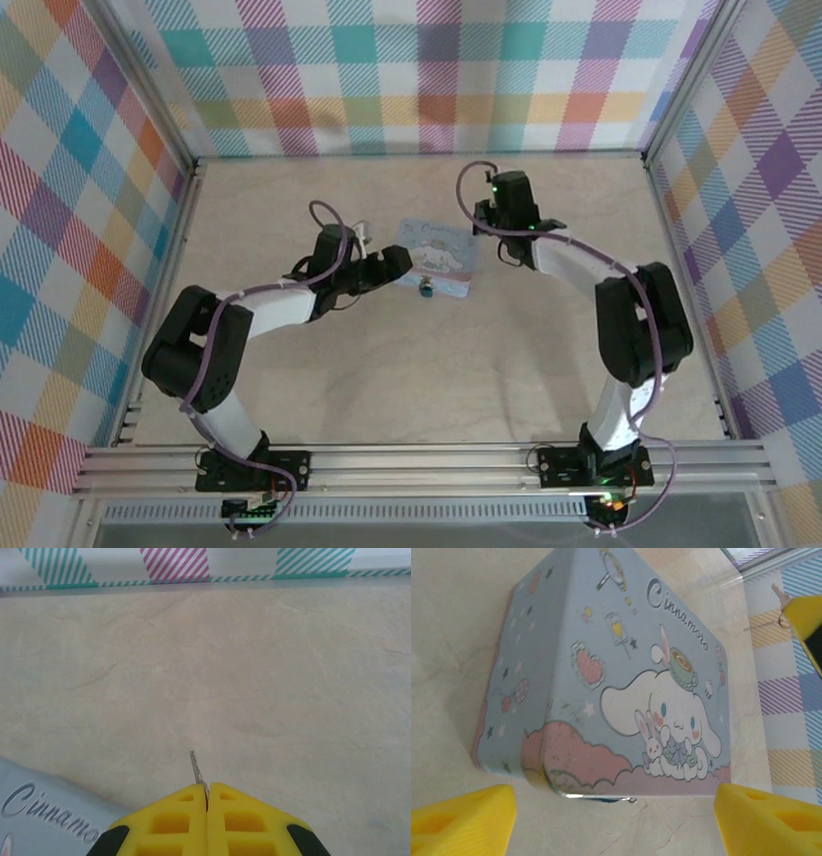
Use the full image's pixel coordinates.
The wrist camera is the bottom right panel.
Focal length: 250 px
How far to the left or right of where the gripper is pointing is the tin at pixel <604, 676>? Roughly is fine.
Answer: Left 4 mm.
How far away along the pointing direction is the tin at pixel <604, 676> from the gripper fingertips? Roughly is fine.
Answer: 34 mm.
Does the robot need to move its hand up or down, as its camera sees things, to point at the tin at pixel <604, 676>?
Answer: Up.
